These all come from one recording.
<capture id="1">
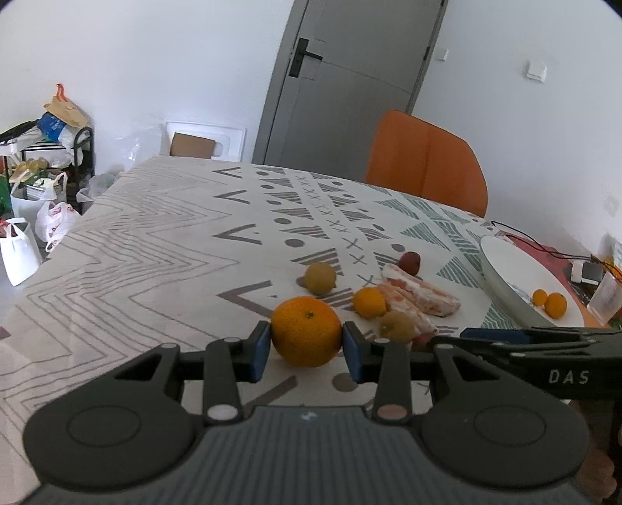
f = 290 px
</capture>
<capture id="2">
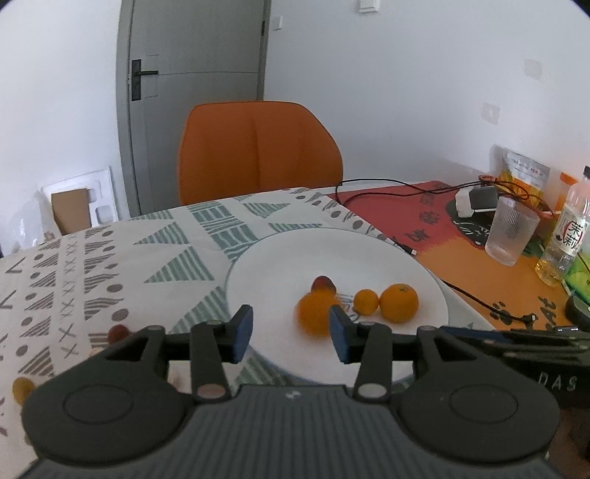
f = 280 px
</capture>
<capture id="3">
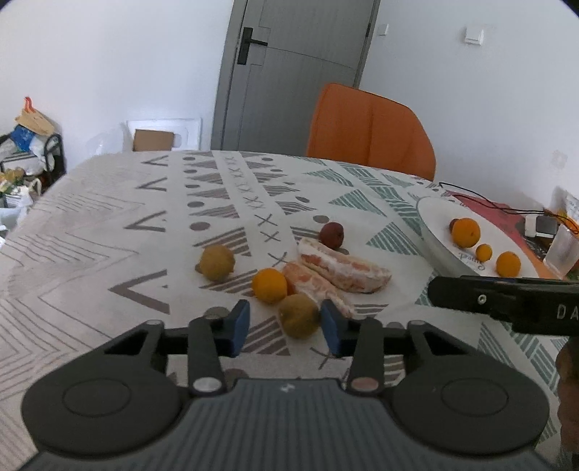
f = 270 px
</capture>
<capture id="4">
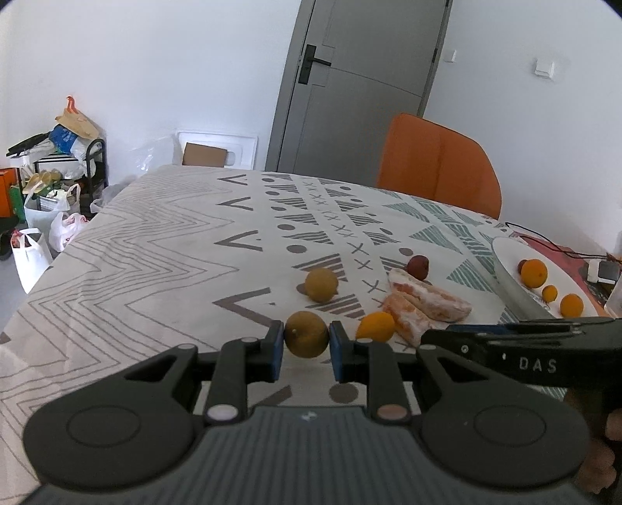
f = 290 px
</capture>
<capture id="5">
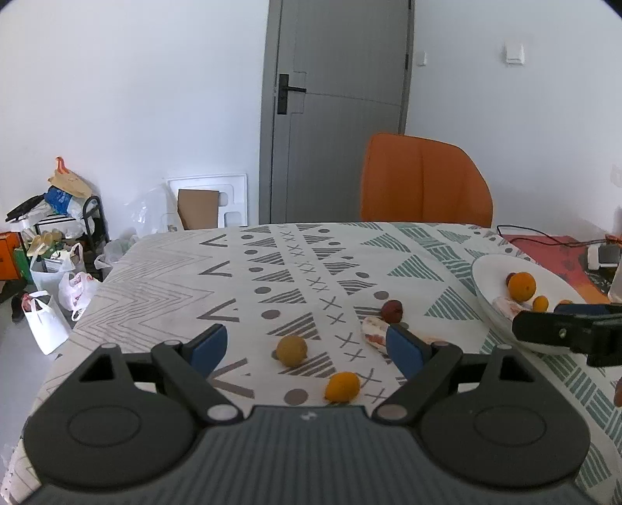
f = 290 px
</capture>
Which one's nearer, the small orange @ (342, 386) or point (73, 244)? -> the small orange @ (342, 386)
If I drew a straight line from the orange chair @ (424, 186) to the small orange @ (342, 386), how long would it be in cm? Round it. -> 75 centimeters
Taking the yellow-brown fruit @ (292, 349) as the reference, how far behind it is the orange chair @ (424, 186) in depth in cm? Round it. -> 57 centimeters
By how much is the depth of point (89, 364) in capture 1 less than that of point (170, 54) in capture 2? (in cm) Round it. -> 99 centimeters
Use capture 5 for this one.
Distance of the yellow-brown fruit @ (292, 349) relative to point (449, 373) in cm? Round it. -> 17 centimeters
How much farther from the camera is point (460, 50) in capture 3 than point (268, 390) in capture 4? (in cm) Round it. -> 62 centimeters
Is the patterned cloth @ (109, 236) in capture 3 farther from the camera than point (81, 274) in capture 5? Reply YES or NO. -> NO
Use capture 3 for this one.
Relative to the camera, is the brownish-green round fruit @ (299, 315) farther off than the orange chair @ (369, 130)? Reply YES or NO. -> NO
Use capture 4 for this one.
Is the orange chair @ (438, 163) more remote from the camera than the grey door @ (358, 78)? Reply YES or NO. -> NO
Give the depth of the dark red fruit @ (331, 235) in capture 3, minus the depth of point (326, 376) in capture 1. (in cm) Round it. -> 8 centimeters
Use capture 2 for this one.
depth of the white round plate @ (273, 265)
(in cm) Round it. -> 28 centimeters
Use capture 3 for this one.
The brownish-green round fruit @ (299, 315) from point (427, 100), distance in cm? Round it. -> 131 centimeters
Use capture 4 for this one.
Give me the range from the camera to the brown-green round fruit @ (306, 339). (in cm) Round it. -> 14 centimeters
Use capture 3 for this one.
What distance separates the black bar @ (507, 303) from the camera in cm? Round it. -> 10 centimeters
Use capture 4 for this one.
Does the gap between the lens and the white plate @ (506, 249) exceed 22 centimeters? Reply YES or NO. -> YES
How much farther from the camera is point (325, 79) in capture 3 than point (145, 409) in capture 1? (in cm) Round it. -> 140 centimeters
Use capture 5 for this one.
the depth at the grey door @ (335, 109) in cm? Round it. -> 149 centimeters
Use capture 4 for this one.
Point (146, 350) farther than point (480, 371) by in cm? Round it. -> 8 centimeters
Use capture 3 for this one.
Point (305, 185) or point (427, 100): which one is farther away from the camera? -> point (427, 100)
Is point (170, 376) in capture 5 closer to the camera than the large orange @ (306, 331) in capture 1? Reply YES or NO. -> YES
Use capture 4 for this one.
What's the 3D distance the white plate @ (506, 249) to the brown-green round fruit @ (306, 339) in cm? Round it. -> 35 centimeters
